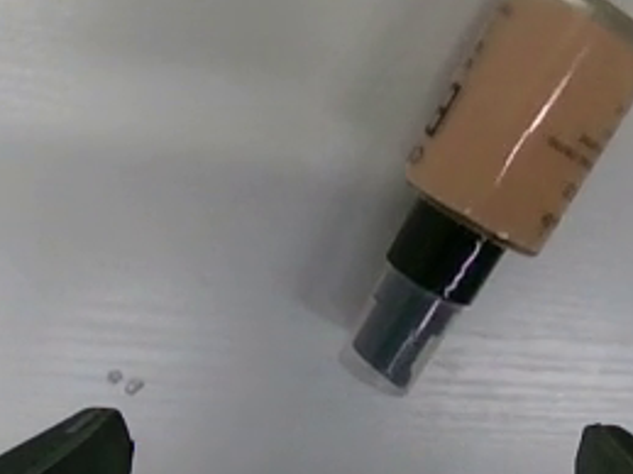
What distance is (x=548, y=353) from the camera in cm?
24.8

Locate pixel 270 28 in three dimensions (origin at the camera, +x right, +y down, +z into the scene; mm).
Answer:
(-10, -45, 214)

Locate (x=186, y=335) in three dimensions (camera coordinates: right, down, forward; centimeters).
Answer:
(-3.1, 2.4, 23.1)

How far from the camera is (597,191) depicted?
23.7 cm

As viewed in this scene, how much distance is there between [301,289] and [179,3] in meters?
0.070

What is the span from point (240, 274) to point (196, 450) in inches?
1.88

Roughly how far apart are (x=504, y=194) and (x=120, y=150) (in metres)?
0.084

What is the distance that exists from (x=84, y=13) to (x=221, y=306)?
0.234ft

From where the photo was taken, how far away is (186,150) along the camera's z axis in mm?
219

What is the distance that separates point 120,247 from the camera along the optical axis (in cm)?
22.3

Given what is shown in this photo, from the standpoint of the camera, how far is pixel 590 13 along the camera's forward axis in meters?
0.191

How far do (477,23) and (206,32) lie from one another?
0.061 m

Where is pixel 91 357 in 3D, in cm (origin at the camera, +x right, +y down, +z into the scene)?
(-5.3, 2.9, 22.9)

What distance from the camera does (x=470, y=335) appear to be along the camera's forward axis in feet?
0.796

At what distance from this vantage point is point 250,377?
0.237 metres

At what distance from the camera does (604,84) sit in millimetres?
198

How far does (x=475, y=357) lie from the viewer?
24.5cm

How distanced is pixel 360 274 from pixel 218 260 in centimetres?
3.4
